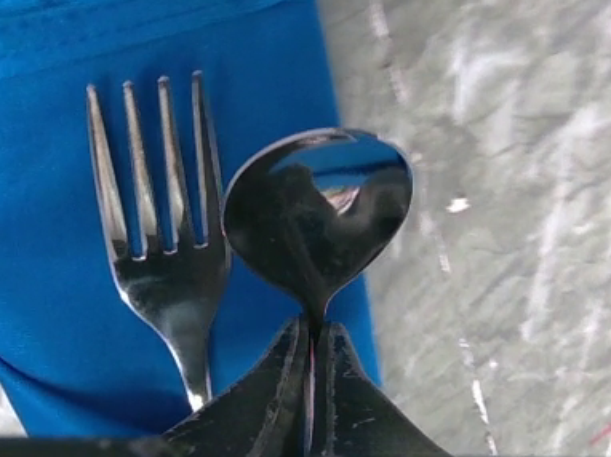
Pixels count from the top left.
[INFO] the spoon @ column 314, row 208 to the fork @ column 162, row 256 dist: 4.0 cm
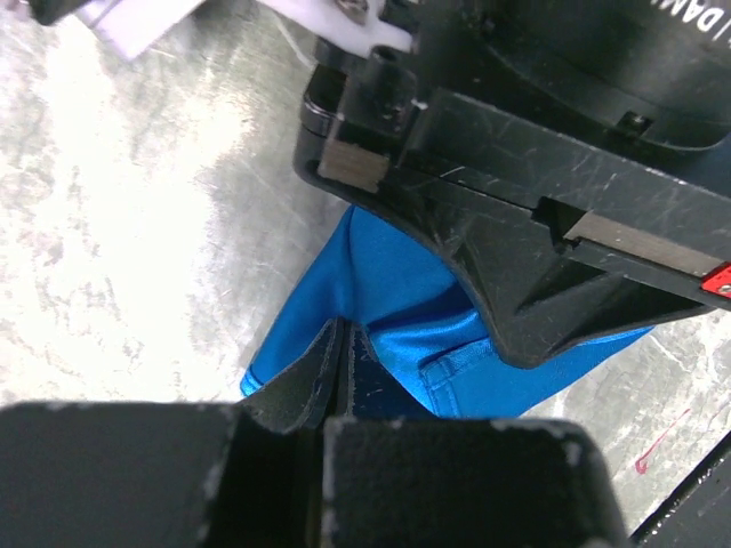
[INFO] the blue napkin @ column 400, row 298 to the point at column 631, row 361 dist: 11.3 cm
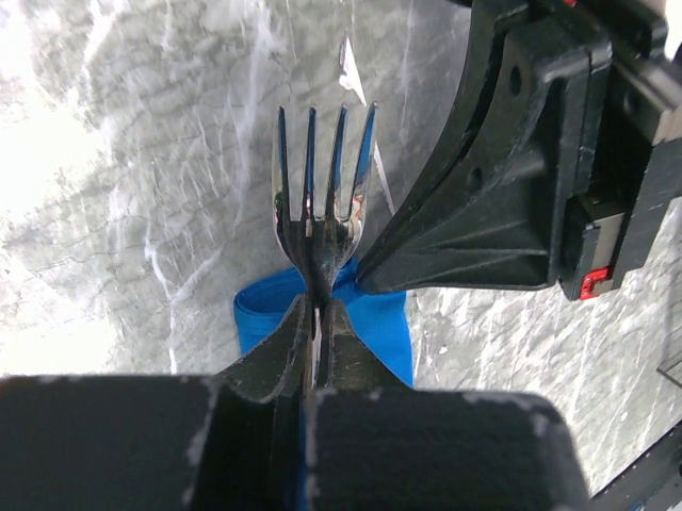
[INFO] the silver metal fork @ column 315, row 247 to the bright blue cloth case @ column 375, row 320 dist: 8.5 cm
